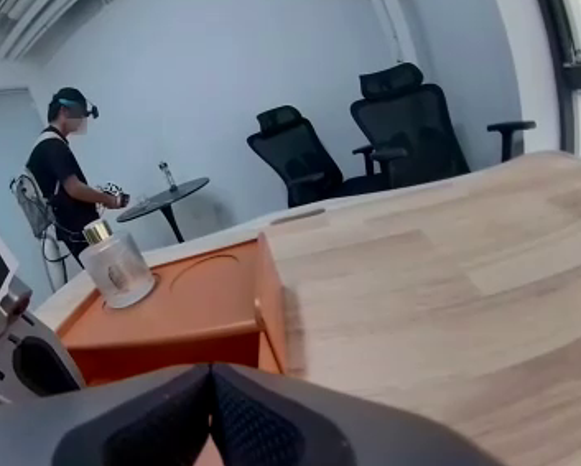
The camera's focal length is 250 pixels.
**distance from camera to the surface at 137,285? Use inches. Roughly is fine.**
approx. 9in

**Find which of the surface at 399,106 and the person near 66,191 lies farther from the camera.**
the surface at 399,106

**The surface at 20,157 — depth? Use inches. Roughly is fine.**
approx. 50in

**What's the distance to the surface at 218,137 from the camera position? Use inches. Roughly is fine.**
approx. 75in

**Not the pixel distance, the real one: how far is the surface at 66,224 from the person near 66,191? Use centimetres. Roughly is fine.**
approx. 18cm

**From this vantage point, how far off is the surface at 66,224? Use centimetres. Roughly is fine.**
approx. 94cm

